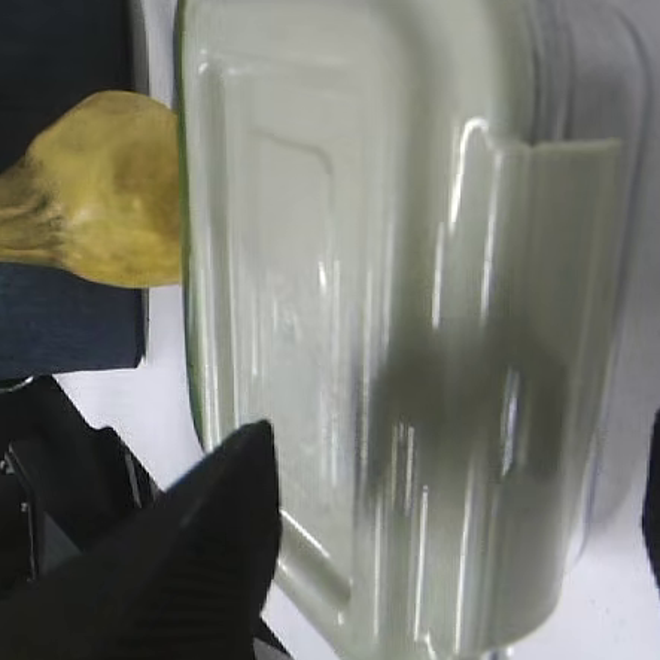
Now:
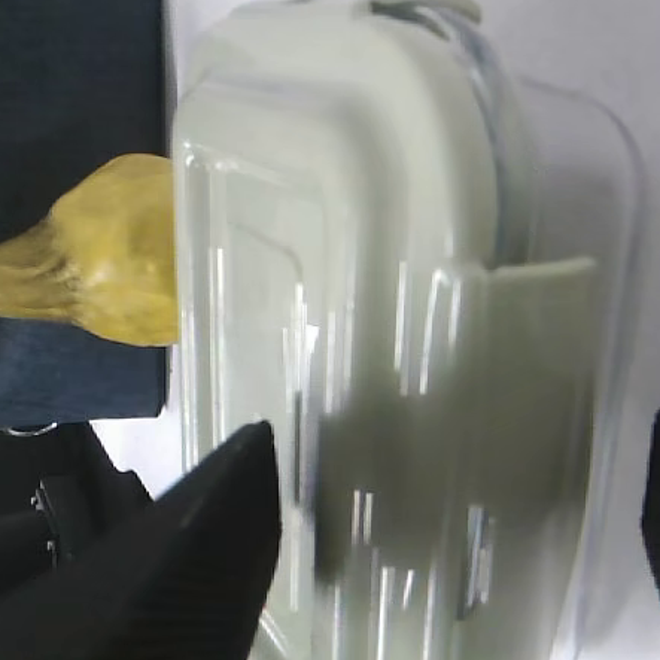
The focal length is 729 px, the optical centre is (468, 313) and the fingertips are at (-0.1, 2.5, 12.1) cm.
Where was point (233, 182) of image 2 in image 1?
[251, 86]
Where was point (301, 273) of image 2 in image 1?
[332, 174]
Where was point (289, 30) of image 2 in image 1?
out of view
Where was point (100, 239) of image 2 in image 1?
[84, 175]
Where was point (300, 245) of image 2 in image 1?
[330, 143]
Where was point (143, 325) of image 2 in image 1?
[131, 265]
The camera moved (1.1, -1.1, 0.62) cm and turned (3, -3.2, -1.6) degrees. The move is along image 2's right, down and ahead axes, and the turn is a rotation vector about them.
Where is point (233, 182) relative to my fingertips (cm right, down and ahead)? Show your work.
Match in image 1: (251, 86)
Lens distortion: small
Without the rotation = (251, 86) rotated by (-3, 3.2, 1.6) degrees = (303, 125)
Shift in x = 303 − 233 = 70 px
Pixels from centre = 303 − 468 = -165 px
Depth = (focal length × move right − pixels from centre × move ahead) ÷ shift = (729 × 1.1 − (-165) × 0.62) ÷ 70 = (801.9 − (-102.3)) ÷ 70 = 904.2 ÷ 70 = 12.9 cm
Right of the camera = (x − centre x) × depth ÷ focal length = (233 − 468) × 12.9 ÷ 729 = -4.2 cm
Down from the camera = (y − centre y) × depth ÷ focal length = (182 − 313) × 12.9 ÷ 729 = -2.3 cm
From the fingertips = (right, down, depth) − fingertips = (-4.2, -2.3, 12.9) − (-0.1, 2.5, 12.1) = (-4.1, -4.8, 0.8) cm
Would the fingertips close on that exact spot? no
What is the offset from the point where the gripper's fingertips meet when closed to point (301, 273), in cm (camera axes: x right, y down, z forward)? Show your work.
Match in image 1: (332, 174)
Lens distortion: small
Without the rotation = (332, 174) rotated by (-3, 3.2, 1.6) degrees = (378, 211)
Shift in x = 378 − 301 = 77 px
Pixels from centre = 378 − 468 = -90 px
Depth = (focal length × move right − pixels from centre × move ahead) ÷ shift = (729 × 1.1 − (-90) × 0.62) ÷ 77 = (801.9 − (-55.8)) ÷ 77 = 857.7 ÷ 77 = 11.1 cm
Right of the camera = (x − centre x) × depth ÷ focal length = (301 − 468) × 11.1 ÷ 729 = -2.5 cm
Down from the camera = (y − centre y) × depth ÷ focal length = (273 − 313) × 11.1 ÷ 729 = -0.6 cm
From the fingertips = (right, down, depth) − fingertips = (-2.5, -0.6, 11.1) − (-0.1, 2.5, 12.1) = (-2.4, -3.1, -1.0) cm
Would the fingertips close on that exact spot? no
